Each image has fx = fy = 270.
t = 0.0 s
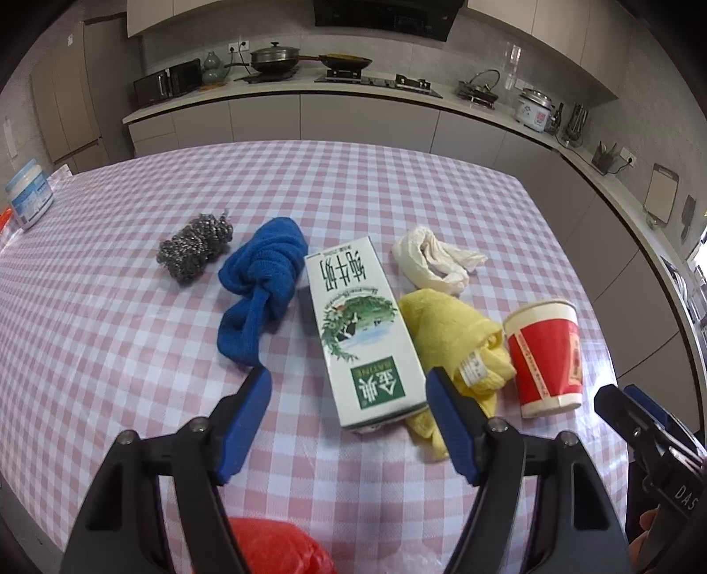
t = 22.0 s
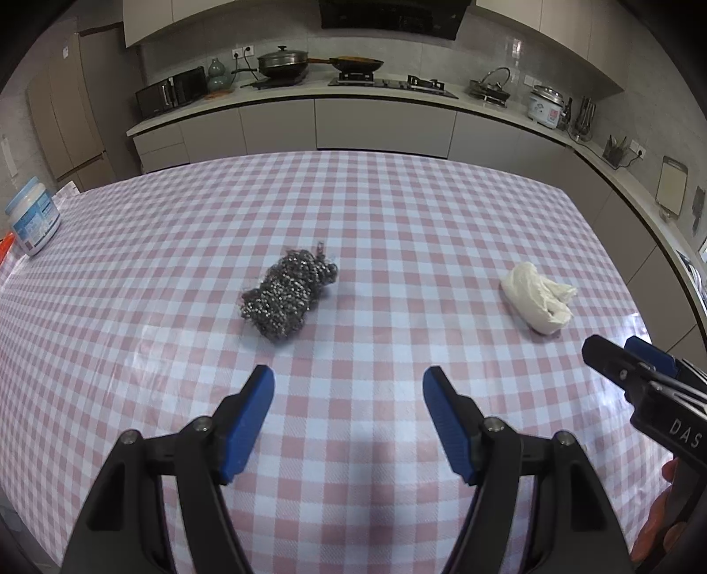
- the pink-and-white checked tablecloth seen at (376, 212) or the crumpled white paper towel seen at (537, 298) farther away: the pink-and-white checked tablecloth
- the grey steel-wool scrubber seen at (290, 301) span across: 4 cm
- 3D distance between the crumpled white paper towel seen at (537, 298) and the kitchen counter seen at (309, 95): 149 cm
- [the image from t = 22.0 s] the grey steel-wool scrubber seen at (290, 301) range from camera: 18 cm
